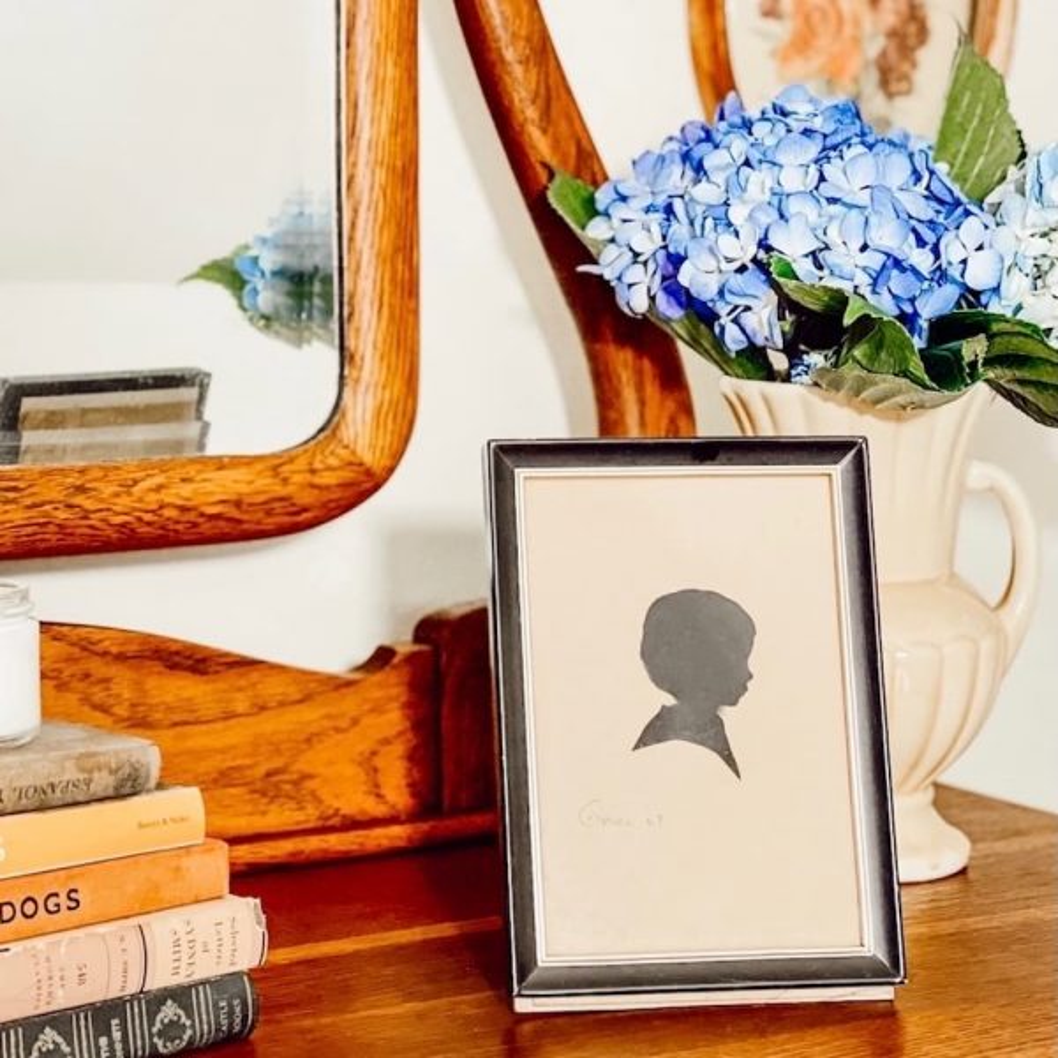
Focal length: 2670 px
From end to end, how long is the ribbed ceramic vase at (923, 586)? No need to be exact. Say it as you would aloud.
nineteen centimetres
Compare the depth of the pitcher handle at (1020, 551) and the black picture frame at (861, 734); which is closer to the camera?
the black picture frame
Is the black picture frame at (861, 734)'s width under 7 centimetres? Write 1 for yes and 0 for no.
0
